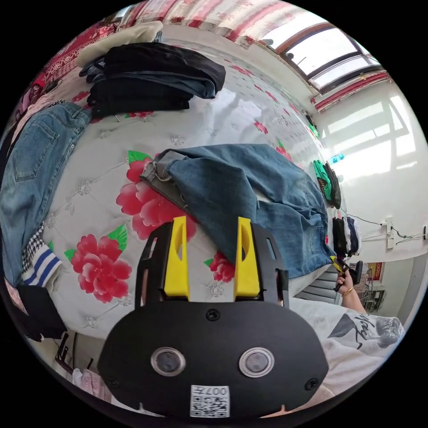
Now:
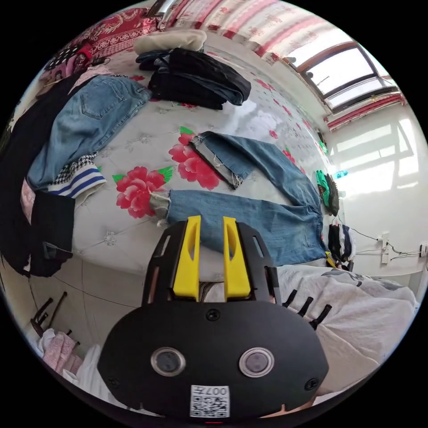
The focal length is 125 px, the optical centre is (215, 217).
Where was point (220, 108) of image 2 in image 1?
[187, 107]
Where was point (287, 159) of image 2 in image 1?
[284, 159]
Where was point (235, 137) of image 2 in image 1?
[212, 148]
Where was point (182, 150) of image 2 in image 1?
[134, 191]
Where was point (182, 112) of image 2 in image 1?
[131, 126]
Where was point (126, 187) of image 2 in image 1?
[82, 265]
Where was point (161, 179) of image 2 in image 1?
[115, 247]
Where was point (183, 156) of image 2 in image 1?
[137, 202]
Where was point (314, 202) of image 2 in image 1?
[317, 203]
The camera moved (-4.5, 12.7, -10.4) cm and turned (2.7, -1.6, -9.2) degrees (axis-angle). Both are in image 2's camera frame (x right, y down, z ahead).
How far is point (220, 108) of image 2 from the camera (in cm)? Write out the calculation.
Same point in image 1: (187, 107)
Lens distortion: too large to triangulate
Depth by eye ≈ 39.0 cm
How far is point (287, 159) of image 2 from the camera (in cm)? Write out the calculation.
Same point in image 1: (284, 159)
Lens distortion: too large to triangulate
Depth by eye ≈ 53.4 cm
